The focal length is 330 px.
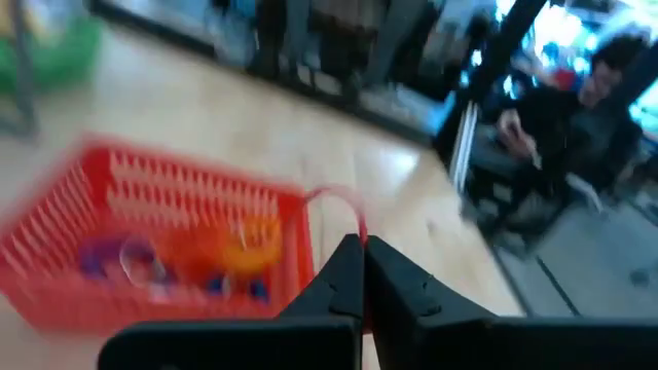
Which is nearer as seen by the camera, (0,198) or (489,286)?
(0,198)

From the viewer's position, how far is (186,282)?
0.708ft

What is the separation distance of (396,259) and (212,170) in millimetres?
188

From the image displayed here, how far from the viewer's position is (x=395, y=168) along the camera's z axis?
0.514m

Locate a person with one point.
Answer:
[573, 110]

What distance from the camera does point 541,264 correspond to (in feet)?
7.656

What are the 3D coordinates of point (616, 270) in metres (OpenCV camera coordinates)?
(2.397, 0.695, 2.770)

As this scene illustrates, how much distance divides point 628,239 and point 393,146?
3.896 metres

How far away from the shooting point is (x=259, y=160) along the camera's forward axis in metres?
0.377

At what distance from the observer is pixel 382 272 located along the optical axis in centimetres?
7.8

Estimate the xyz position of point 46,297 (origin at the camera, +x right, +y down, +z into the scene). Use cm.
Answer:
(-12.9, 5.0, 14.9)

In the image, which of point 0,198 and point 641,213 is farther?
point 641,213

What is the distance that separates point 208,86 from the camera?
477 millimetres

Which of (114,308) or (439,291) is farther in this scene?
(114,308)

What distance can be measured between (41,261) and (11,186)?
8.8cm

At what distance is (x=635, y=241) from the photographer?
3.165 m

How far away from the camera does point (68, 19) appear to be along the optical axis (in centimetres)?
34.9
